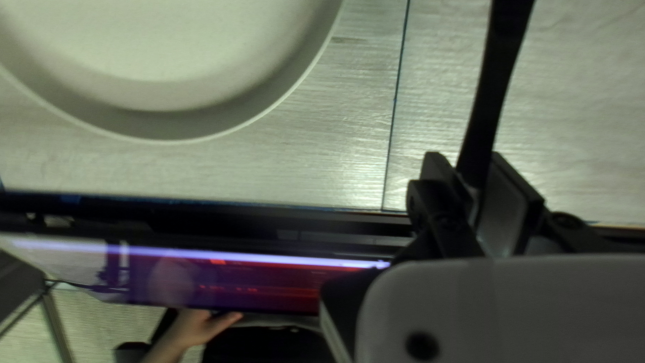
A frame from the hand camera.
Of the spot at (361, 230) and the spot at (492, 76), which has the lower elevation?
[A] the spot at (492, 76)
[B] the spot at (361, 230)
B
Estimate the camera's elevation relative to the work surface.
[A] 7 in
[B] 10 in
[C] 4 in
B
